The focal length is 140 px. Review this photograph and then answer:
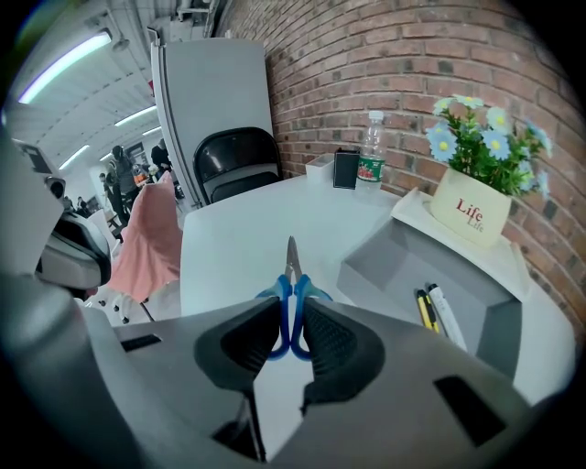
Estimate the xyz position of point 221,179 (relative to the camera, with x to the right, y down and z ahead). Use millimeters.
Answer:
(-362, -262, 617)

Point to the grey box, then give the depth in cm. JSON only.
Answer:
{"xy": [393, 260], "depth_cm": 18.6}

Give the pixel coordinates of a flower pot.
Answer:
(472,215)

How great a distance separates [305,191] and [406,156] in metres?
0.342

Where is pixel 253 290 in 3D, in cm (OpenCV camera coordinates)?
(-5.7, 8.3, 18.2)

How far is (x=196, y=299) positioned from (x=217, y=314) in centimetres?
15.6

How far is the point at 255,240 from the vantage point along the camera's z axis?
10.55 inches

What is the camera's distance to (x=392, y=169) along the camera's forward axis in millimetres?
375

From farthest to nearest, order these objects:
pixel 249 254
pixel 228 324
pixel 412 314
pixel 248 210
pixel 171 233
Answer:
pixel 171 233 > pixel 248 210 > pixel 249 254 > pixel 412 314 > pixel 228 324

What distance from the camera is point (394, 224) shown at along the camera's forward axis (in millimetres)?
182

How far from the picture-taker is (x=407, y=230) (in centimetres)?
17.9

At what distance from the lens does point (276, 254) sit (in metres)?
0.235

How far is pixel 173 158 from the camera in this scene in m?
0.461

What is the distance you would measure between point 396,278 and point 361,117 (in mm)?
509

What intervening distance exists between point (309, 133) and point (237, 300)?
72.1cm

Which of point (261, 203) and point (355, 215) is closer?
point (355, 215)

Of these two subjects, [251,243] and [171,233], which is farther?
[171,233]

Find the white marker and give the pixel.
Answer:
(446, 317)

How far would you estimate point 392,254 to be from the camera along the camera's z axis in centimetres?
19.3

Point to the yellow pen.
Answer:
(425,311)

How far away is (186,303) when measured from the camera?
0.539 feet
